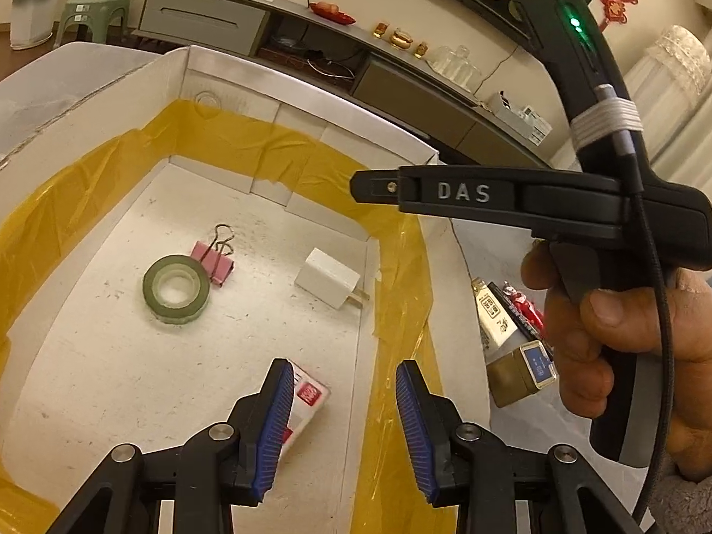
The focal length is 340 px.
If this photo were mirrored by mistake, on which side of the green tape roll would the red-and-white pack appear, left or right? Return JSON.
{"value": "left"}

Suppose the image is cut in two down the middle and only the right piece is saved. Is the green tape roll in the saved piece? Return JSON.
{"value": "no"}

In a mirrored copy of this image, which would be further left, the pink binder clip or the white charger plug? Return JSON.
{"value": "the white charger plug"}

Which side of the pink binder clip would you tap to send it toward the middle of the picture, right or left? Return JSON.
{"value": "left"}

